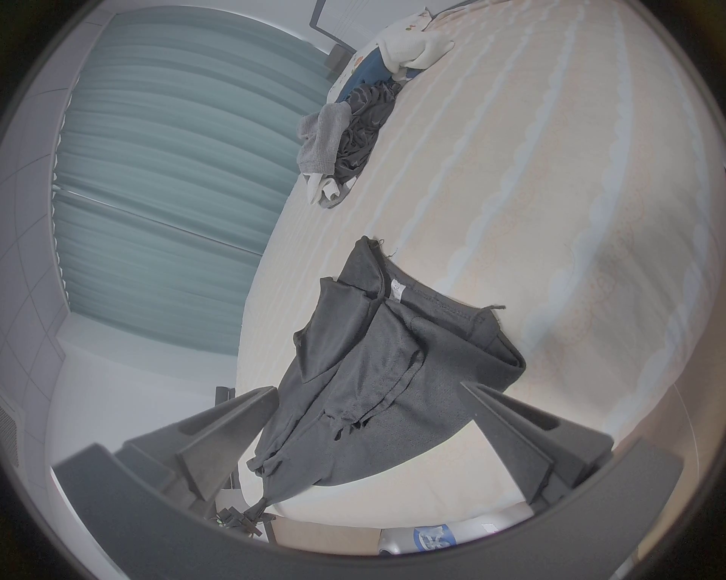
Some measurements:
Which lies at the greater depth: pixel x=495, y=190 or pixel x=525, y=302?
pixel x=495, y=190

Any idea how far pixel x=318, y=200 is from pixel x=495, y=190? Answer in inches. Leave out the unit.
14.2

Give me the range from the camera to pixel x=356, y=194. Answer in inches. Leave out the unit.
13.3

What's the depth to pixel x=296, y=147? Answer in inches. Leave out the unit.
47.7

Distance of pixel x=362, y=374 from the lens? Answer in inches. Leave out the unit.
7.2

